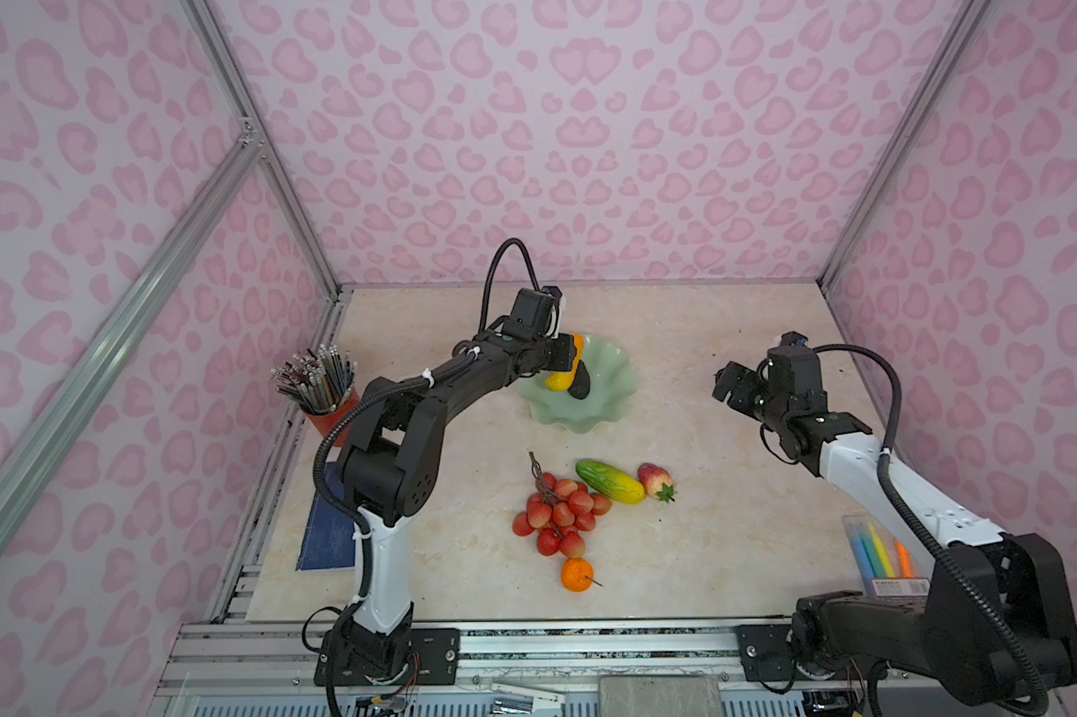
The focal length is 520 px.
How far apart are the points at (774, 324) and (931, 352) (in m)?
0.296
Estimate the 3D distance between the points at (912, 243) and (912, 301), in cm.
11.2
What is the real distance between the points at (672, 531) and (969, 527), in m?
0.478
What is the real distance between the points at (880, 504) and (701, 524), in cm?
39.4
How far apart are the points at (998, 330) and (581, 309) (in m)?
0.742
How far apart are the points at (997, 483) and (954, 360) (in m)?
0.206
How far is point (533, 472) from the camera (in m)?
0.861
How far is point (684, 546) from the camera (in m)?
0.852
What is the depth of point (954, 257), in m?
0.900
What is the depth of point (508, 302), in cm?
78.8
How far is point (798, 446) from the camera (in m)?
0.630
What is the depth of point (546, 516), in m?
0.818
